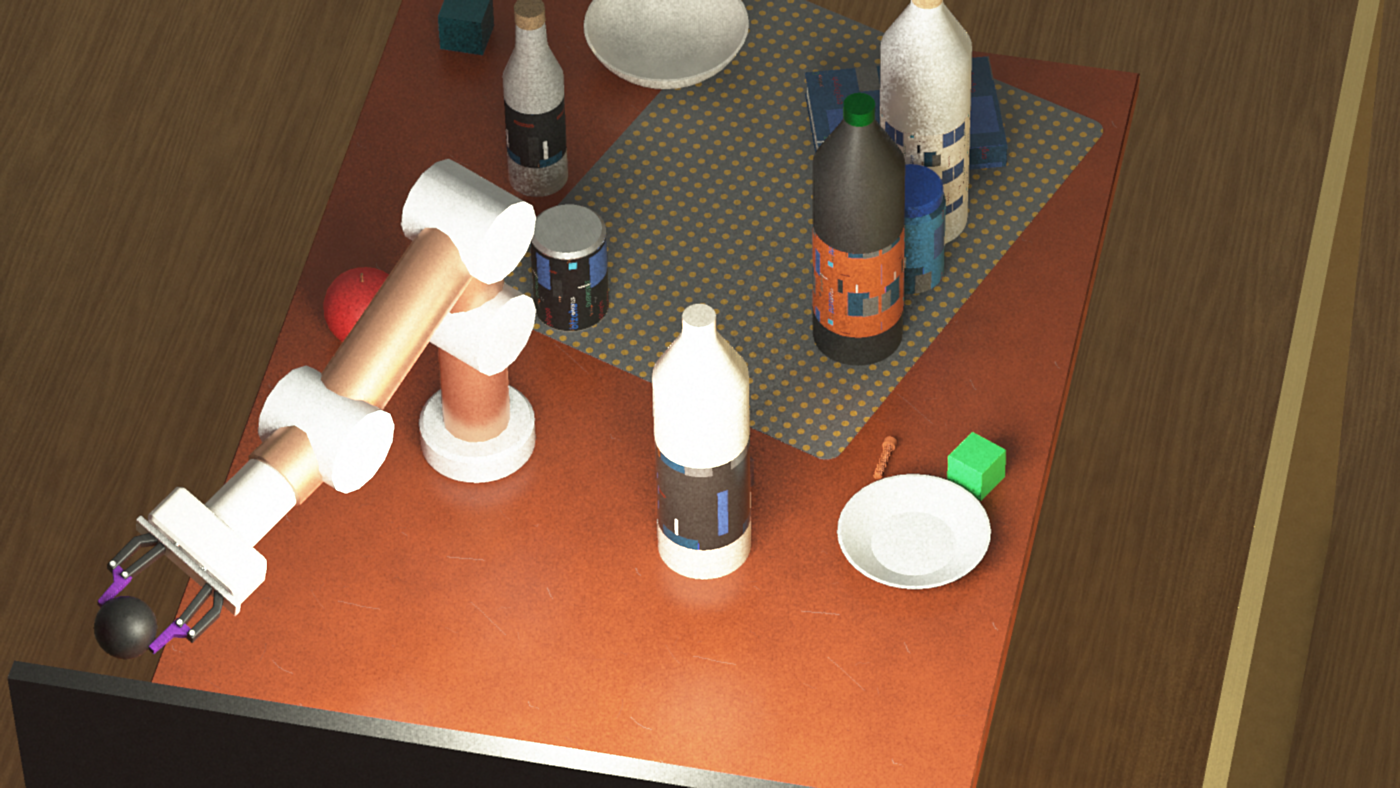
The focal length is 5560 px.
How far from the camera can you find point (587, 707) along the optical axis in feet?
16.790

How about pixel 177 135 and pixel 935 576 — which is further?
pixel 177 135

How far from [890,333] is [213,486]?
109.8cm

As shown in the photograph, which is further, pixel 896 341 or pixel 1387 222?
pixel 1387 222

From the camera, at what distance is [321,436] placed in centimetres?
503.4

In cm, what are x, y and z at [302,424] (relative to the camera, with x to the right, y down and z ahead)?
(-36.0, 2.8, 504.4)

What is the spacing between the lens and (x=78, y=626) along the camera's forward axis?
6.061m

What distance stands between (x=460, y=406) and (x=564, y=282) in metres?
0.195

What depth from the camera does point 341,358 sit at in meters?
5.073

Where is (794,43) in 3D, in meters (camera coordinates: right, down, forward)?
(0.097, -0.360, 5.716)

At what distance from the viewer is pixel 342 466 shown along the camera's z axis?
5043 millimetres

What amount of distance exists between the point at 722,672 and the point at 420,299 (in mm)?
445

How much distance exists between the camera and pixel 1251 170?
6.512 meters

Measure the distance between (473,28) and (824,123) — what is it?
0.383 m

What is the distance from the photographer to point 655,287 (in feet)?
17.984

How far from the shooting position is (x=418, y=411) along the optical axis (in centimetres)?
537.4

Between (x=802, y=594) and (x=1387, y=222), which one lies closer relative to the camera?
(x=802, y=594)
